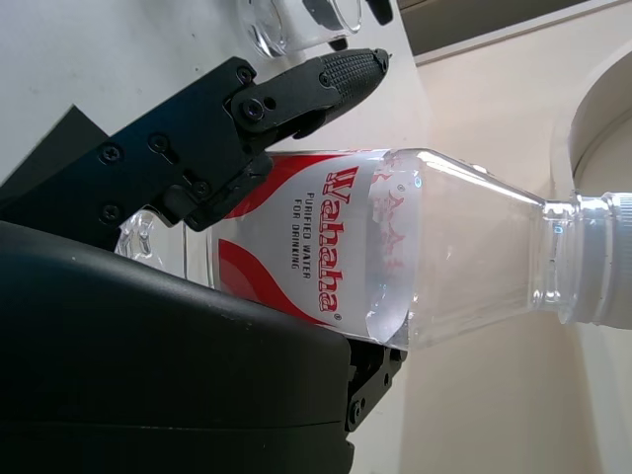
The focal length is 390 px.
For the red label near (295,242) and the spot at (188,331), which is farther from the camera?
the red label near (295,242)
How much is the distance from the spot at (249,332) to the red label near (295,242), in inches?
1.4in
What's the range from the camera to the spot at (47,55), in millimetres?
192mm
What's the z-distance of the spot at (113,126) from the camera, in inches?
8.7in
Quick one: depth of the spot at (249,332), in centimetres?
6.6cm
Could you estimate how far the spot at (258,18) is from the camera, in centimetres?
32.5cm
